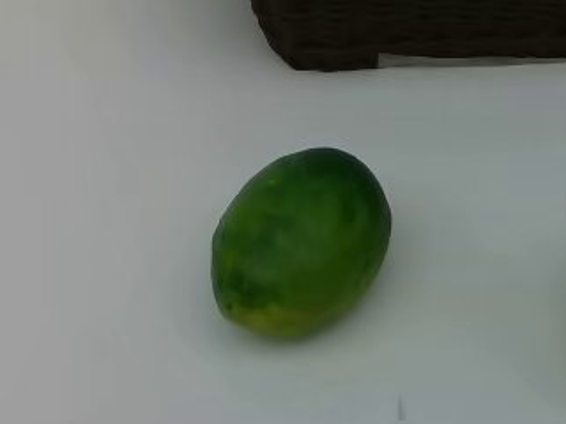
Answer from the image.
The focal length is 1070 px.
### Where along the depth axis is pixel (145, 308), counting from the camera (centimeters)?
~45.4 centimeters

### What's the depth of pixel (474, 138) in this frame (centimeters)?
~51.1 centimeters

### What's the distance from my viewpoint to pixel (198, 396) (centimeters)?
~42.7 centimeters

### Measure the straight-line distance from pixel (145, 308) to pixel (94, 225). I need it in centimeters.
~5.1 centimeters

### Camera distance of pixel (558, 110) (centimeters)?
~52.2 centimeters

